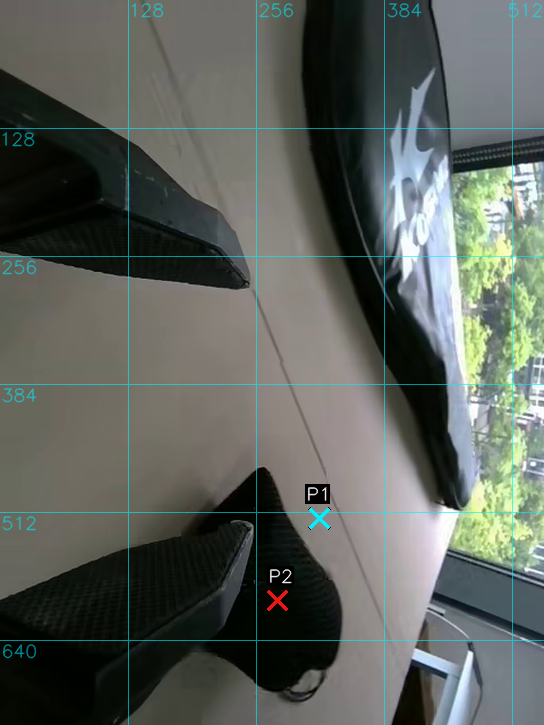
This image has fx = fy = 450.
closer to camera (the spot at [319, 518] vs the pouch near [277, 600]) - the pouch near [277, 600]
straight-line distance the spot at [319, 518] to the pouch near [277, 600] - 13.8 cm
